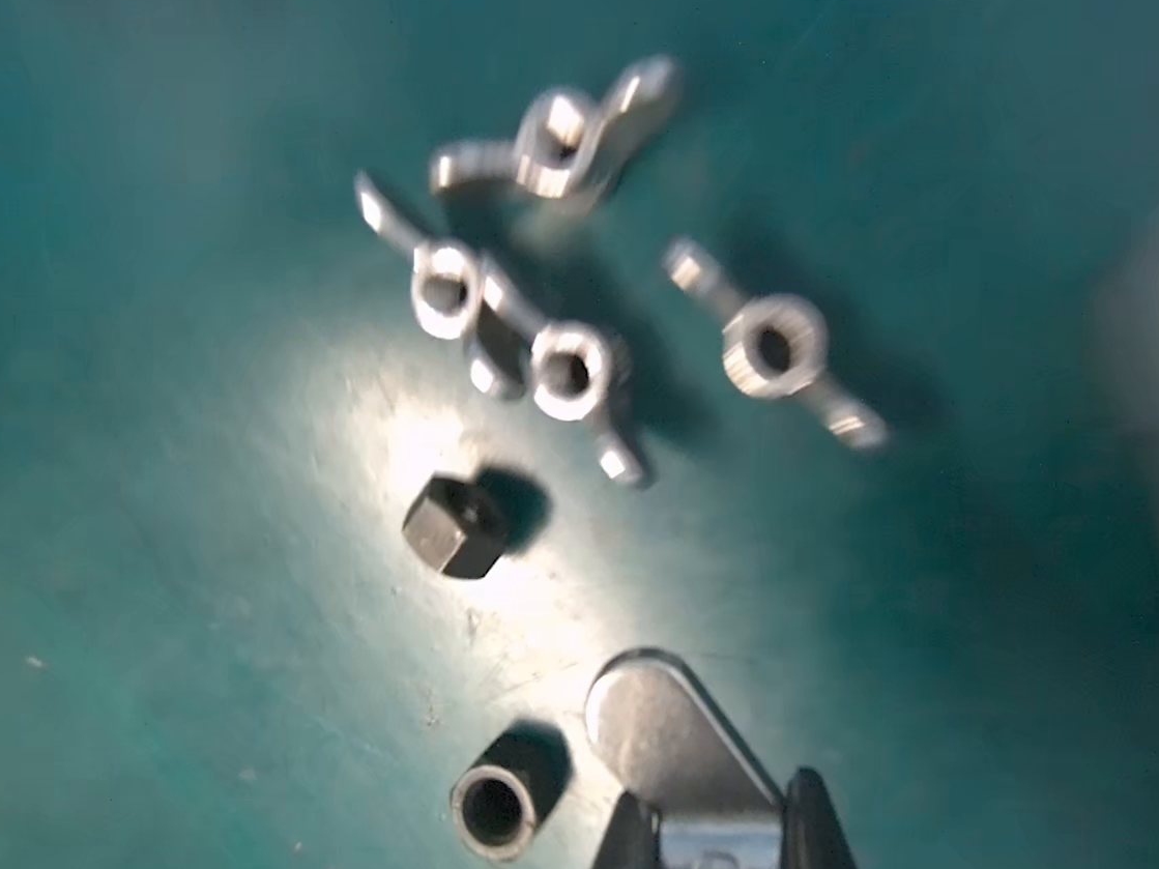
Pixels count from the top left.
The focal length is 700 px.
Planning a pinch grasp on the black nut near (x=459, y=531): how wide is it?
A) 4.1 centimetres B) 2.1 centimetres C) 8.0 centimetres D) 15.6 centimetres
Answer:
B)
Camera-to-black nut near (x=459, y=531) range?
A) 7.2 centimetres B) 29.5 centimetres C) 59.7 centimetres D) 14.6 centimetres
Answer:
D)
